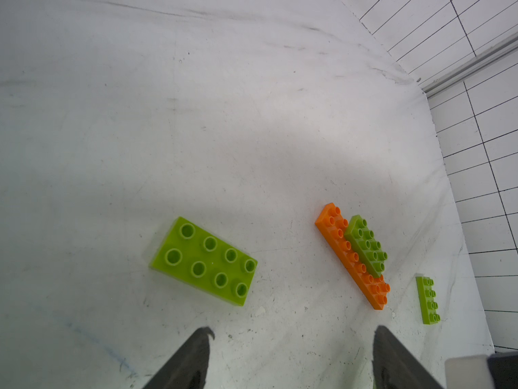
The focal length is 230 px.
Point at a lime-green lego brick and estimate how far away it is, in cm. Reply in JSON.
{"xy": [195, 256], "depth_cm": 14.3}
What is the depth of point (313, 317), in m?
0.21
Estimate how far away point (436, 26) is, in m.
0.55
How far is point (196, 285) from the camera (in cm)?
13.9
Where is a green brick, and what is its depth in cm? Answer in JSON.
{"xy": [424, 282], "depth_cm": 36.0}
